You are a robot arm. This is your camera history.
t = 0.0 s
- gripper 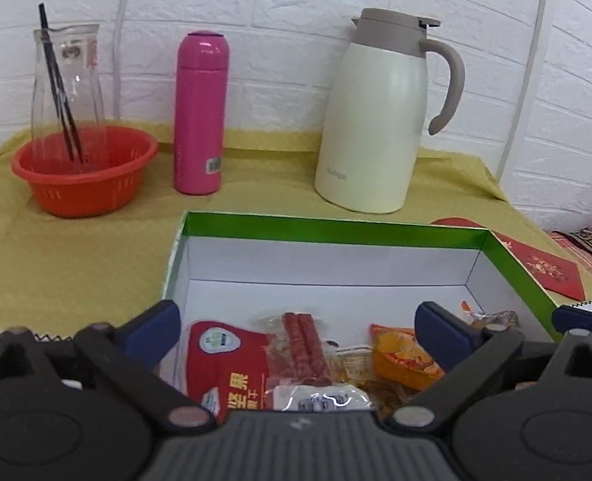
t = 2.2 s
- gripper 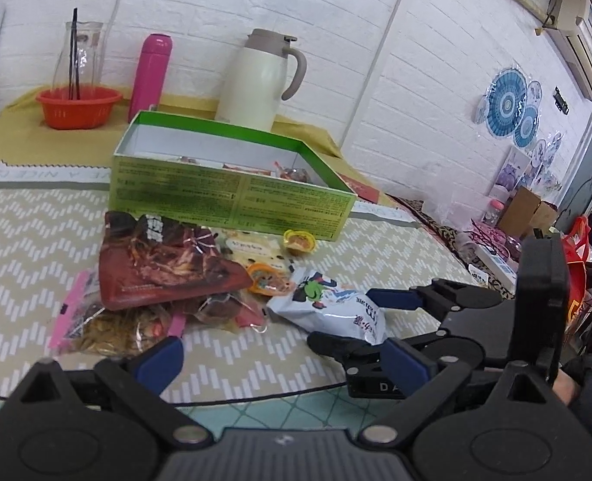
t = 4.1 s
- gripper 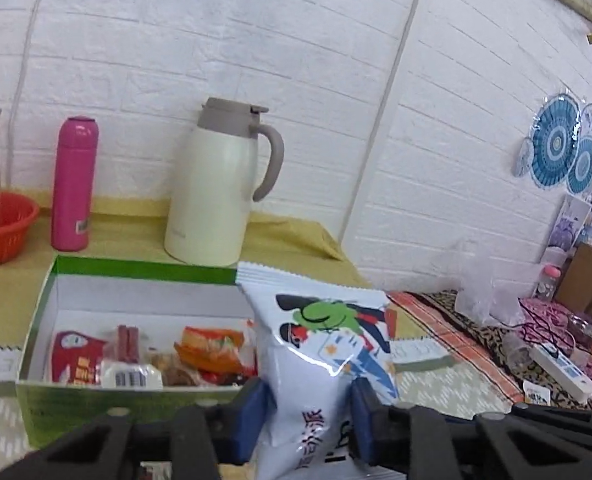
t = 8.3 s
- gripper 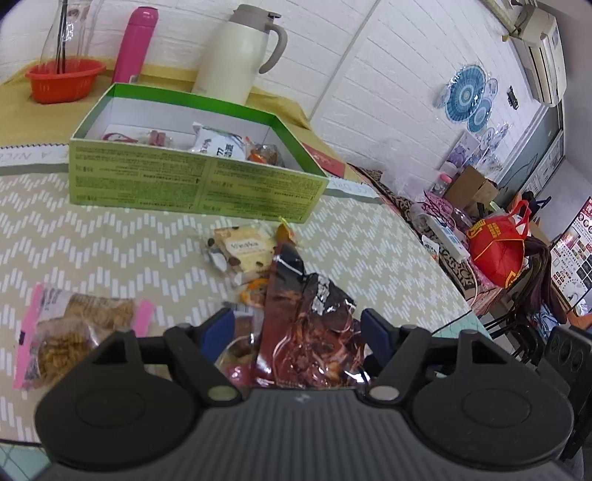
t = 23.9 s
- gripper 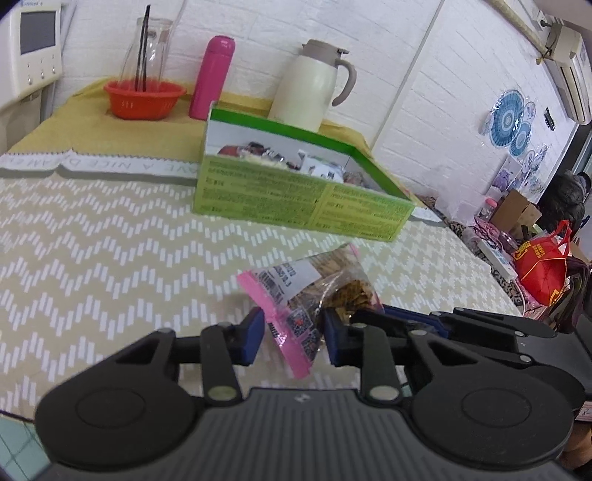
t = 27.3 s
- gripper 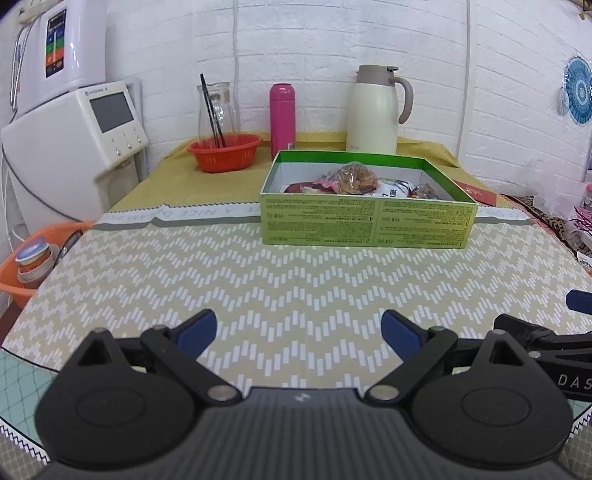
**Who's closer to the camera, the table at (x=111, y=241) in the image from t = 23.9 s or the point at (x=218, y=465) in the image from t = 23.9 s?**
point at (x=218, y=465) in the image from t = 23.9 s

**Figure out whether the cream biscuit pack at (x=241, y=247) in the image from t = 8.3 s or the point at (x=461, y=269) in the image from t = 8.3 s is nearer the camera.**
cream biscuit pack at (x=241, y=247) in the image from t = 8.3 s

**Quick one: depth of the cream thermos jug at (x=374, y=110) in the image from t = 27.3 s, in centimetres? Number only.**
58.1

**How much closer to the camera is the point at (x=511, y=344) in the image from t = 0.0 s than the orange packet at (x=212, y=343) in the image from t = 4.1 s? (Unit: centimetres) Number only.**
31.4

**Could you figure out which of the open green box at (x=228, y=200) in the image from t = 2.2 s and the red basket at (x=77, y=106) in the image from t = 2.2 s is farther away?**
red basket

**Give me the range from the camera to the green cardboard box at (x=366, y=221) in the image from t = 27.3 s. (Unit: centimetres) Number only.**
32.3

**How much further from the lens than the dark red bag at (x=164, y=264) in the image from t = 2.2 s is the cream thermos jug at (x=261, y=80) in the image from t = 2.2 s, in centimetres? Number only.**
39.3

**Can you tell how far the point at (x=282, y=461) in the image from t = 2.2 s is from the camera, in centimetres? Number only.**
4.9

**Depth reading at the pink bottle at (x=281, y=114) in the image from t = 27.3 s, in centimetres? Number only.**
60.6

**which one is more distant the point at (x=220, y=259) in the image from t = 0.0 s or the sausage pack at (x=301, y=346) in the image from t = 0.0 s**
point at (x=220, y=259) in the image from t = 0.0 s

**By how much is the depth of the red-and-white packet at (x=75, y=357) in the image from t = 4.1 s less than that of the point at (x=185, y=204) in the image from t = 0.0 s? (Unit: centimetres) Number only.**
12.2

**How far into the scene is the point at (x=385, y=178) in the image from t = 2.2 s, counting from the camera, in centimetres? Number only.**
103.8

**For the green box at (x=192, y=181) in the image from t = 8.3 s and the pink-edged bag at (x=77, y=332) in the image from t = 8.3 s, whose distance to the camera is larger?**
green box

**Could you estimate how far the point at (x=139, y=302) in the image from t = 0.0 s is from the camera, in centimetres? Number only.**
29.4

